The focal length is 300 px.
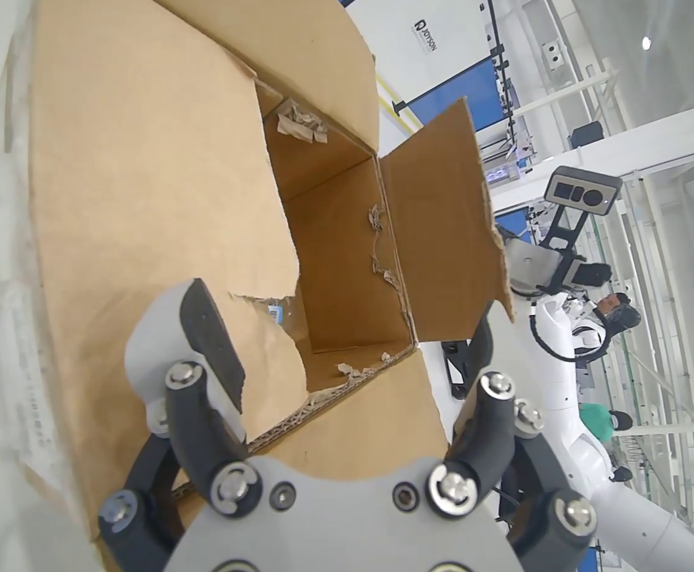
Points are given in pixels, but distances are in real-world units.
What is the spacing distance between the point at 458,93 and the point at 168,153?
12.698 ft

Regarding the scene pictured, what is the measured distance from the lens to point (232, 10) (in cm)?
18.1

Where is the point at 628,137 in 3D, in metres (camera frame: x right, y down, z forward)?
(4.916, -2.609, 4.770)

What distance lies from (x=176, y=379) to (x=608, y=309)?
322.4cm

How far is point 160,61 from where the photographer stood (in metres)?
0.139

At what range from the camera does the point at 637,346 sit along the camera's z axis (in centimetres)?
654.9

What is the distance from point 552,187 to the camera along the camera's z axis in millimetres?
325

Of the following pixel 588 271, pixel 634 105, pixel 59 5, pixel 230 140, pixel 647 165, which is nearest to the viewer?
pixel 59 5

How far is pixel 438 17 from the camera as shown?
2.175 m

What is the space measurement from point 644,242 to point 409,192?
29.377ft

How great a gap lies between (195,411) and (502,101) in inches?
175.82

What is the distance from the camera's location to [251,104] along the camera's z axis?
18.6 cm

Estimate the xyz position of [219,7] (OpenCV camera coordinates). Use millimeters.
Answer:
(-80, -175, 174)

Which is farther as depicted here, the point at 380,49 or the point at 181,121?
the point at 380,49

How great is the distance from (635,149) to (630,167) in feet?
1.011

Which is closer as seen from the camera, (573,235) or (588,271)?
(588,271)

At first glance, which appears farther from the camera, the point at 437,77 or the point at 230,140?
the point at 437,77

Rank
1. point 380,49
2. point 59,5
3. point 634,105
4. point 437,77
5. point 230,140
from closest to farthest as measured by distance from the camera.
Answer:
1. point 59,5
2. point 230,140
3. point 380,49
4. point 437,77
5. point 634,105

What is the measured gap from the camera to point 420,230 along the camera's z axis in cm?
33.2

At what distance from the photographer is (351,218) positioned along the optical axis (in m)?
0.379

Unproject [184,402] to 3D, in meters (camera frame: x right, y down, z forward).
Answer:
(-0.039, 0.028, 0.068)

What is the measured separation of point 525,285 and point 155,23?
0.384 metres

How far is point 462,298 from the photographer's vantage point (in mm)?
309
